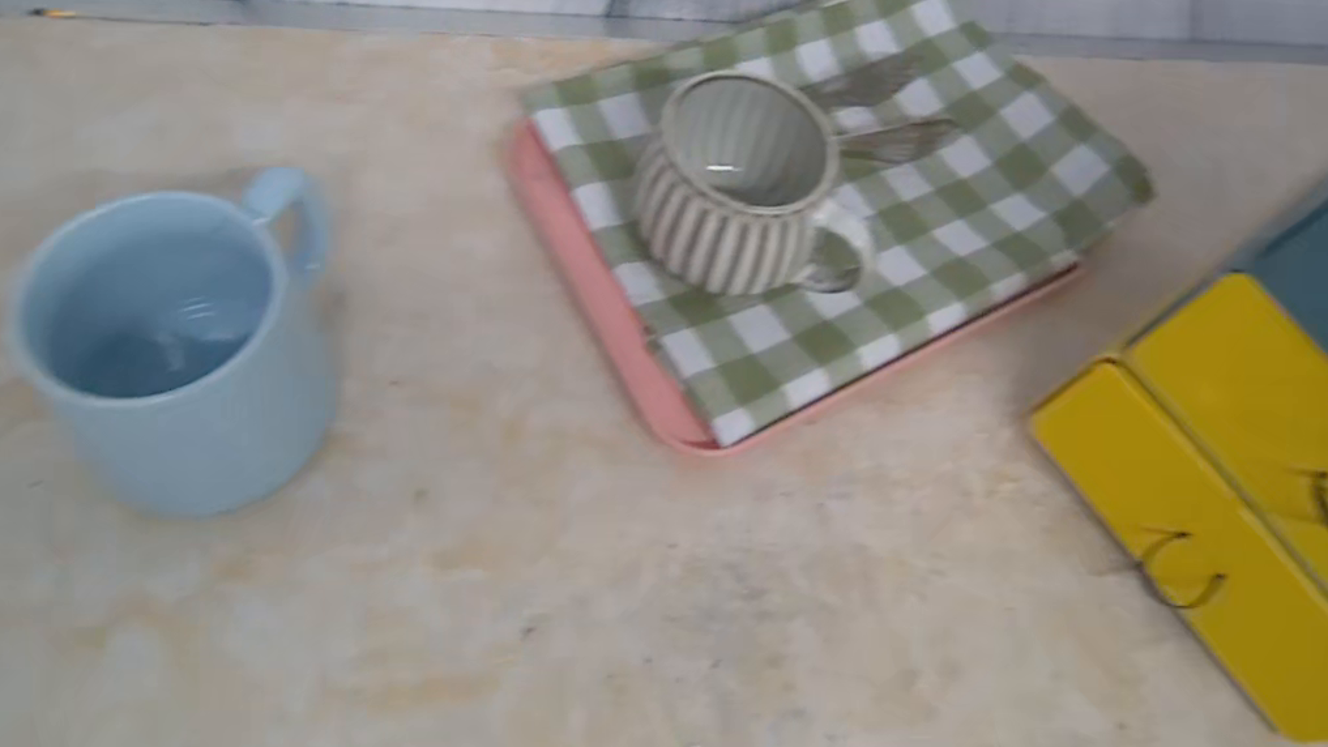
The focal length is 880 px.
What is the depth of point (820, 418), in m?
0.45
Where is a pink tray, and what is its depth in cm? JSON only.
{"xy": [654, 393], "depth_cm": 41.6}
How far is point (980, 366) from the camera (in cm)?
48.3
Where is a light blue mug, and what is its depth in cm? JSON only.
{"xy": [176, 311], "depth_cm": 38.7}
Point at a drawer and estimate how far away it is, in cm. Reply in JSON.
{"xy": [1307, 670], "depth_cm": 38.6}
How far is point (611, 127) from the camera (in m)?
0.49
